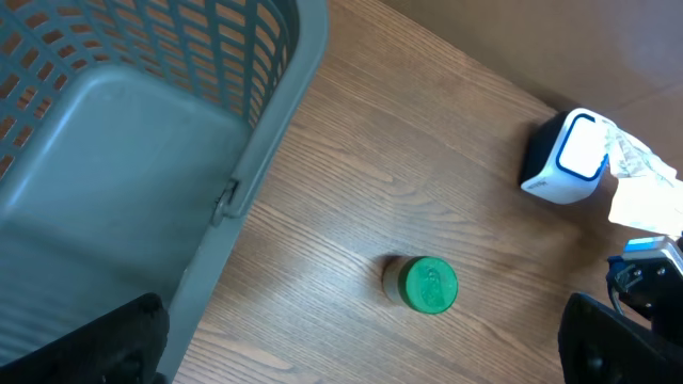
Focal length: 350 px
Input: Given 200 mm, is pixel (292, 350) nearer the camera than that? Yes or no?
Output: no
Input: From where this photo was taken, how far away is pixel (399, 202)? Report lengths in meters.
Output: 0.501 m, roughly.
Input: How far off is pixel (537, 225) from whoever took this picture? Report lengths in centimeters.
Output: It's about 54.2 cm away.
